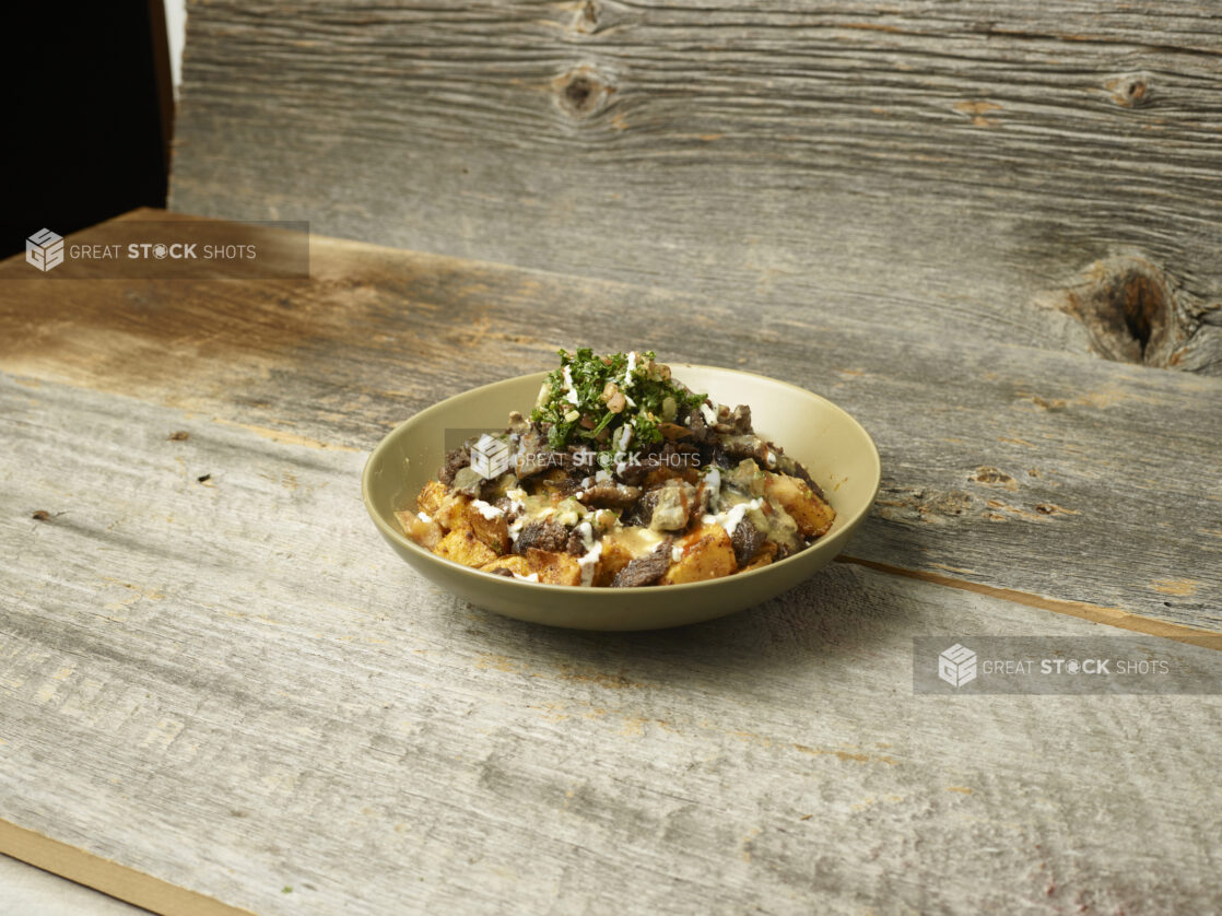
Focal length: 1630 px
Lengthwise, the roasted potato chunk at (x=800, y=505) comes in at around 3.6 centimeters.
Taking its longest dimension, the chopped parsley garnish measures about 7.4 centimeters.
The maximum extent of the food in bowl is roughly 18.6 centimeters.
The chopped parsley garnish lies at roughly 71.1 centimeters from the camera.
